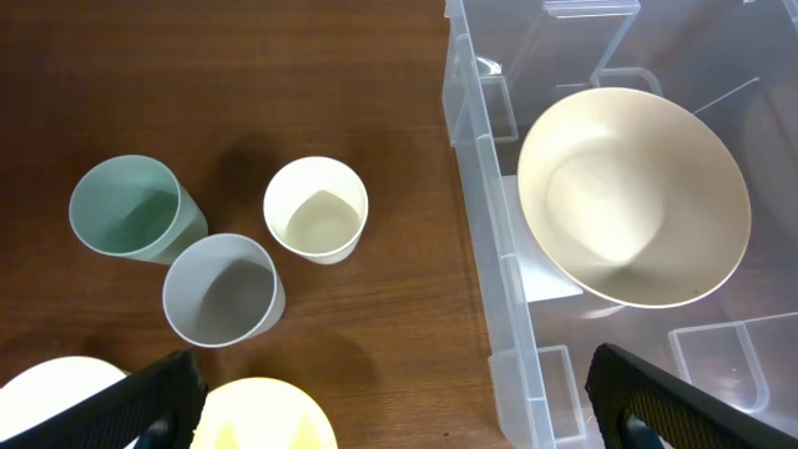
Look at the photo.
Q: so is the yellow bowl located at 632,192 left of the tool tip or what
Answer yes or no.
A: No
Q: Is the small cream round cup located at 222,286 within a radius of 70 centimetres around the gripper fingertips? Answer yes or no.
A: Yes
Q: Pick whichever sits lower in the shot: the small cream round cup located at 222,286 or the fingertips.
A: The fingertips
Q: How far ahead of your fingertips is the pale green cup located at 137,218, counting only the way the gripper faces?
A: 24.5 centimetres
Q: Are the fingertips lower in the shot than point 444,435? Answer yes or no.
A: No
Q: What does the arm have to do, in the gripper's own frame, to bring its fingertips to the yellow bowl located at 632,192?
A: 22.1 centimetres to the right / 6.9 centimetres down / 28.9 centimetres forward
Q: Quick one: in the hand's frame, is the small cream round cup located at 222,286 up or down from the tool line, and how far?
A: 12.6 centimetres down
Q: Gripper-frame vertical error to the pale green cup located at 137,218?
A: 7.6 centimetres down
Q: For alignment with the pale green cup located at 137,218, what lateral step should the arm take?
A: 22.9 centimetres to the left
